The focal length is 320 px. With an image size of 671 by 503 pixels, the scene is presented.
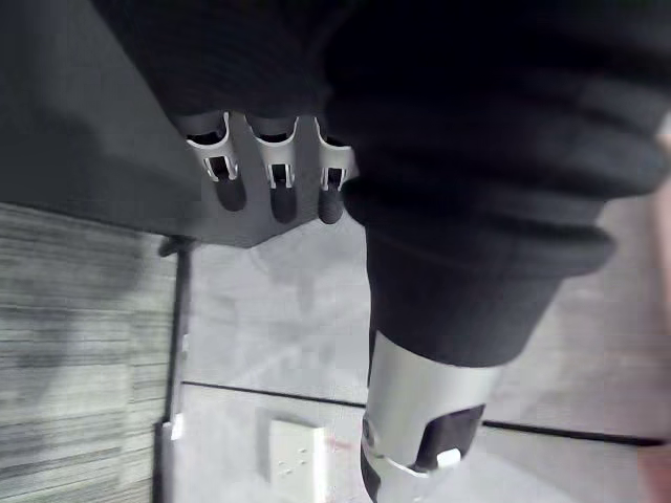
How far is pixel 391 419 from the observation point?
7.7cm

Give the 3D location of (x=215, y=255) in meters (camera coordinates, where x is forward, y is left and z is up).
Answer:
(0.677, 0.274, 0.010)

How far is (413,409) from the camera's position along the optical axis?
73 mm

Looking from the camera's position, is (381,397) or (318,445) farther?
(318,445)

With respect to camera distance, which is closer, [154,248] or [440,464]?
[440,464]

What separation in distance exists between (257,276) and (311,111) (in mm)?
556

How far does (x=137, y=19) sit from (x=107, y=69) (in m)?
0.149

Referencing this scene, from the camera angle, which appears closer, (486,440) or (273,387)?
(486,440)

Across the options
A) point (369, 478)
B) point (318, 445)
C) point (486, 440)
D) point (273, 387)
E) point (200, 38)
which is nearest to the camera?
point (200, 38)

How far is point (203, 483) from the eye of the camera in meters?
0.591

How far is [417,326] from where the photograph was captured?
2.61 inches

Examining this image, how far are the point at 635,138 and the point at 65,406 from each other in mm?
706

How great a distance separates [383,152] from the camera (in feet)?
0.197

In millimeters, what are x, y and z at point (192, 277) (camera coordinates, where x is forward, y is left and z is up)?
(719, 343, -39)

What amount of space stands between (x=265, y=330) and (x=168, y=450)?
0.298 metres

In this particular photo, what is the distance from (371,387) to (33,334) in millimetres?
638

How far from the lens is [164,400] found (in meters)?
0.603

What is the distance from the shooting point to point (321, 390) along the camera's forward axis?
472 millimetres

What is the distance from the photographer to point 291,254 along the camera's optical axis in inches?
21.99

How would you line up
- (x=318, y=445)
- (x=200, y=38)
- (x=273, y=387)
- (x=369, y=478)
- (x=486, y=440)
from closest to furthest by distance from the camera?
1. (x=200, y=38)
2. (x=369, y=478)
3. (x=486, y=440)
4. (x=318, y=445)
5. (x=273, y=387)

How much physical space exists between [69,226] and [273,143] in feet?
1.920

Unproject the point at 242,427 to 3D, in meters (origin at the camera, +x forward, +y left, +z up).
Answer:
(0.566, 0.181, -0.299)

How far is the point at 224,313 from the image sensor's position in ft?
2.110
